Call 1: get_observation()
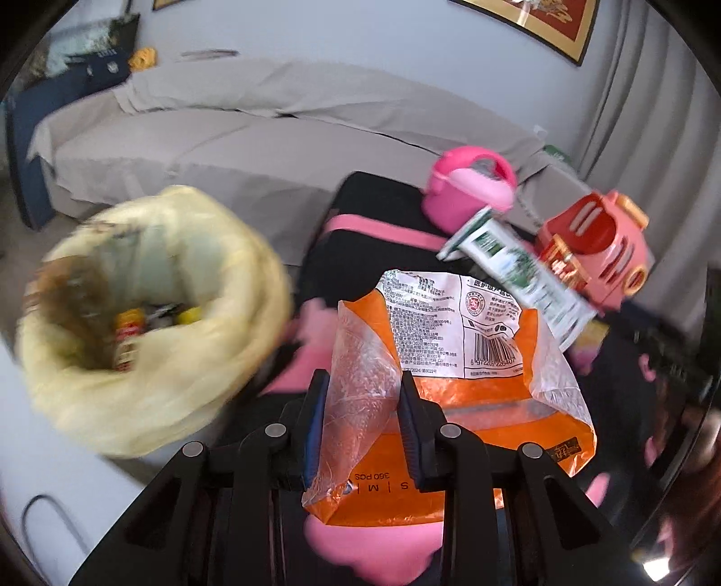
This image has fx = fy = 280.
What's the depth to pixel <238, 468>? 5.8 cm.
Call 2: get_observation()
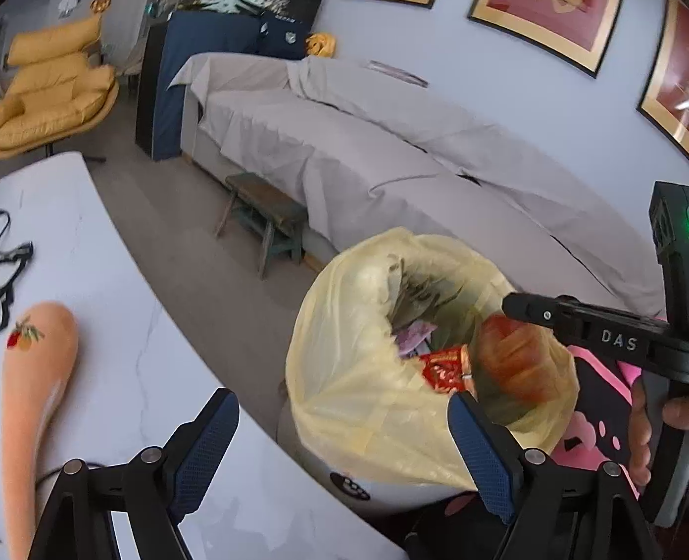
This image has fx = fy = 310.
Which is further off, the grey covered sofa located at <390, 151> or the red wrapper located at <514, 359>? The grey covered sofa.
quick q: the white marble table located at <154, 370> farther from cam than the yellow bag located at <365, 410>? Yes.
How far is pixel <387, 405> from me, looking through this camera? 15.5 cm.
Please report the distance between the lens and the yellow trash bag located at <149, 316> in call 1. 23.4 cm.
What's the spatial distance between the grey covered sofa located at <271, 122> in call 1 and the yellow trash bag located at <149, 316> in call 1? 89.7 cm.
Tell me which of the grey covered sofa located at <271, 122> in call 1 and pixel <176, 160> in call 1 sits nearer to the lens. Pixel <176, 160> in call 1.
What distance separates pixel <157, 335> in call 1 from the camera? 12.8 cm.
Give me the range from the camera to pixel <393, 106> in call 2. 124.2 cm.
